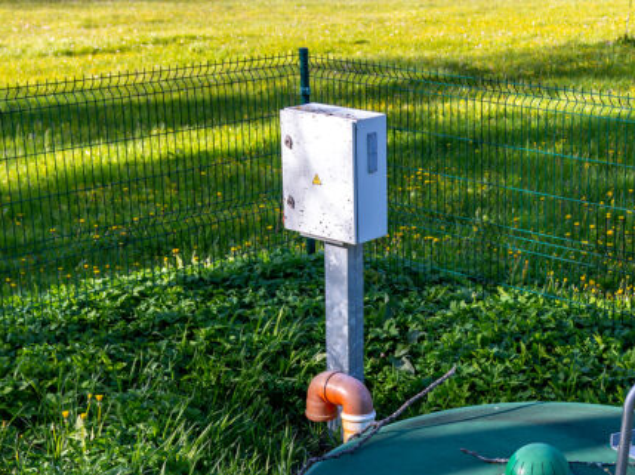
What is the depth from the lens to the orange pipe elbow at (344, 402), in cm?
506.2
